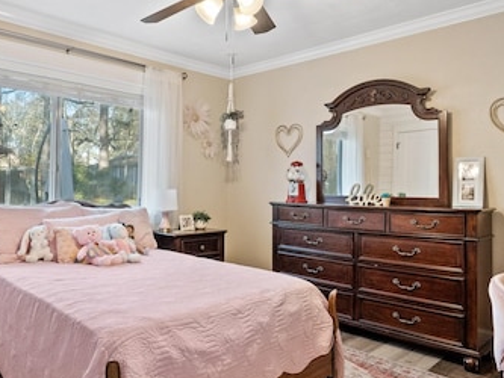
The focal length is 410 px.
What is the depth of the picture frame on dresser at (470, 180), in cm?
315.0
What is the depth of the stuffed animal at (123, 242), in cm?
312.7
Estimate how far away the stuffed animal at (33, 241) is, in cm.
294.7
